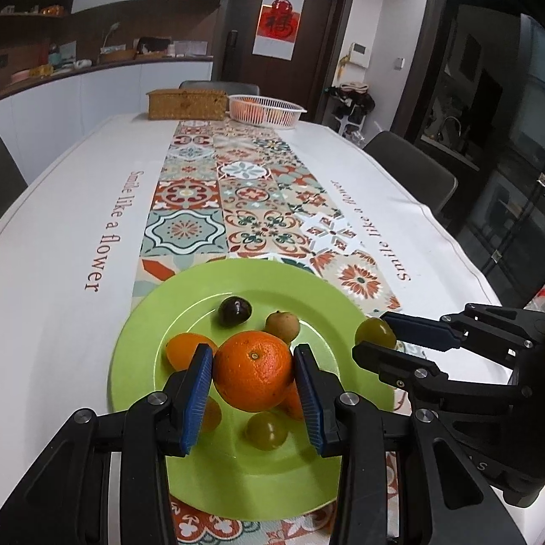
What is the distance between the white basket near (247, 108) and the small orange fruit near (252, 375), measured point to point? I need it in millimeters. 830 millimeters
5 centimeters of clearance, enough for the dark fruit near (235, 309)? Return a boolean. True
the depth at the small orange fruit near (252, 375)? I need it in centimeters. 10.3 centimeters
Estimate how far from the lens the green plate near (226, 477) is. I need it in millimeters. 129 millimeters
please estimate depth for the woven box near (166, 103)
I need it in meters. 0.630 meters
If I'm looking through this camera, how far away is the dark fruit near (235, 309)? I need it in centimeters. 20.3 centimeters
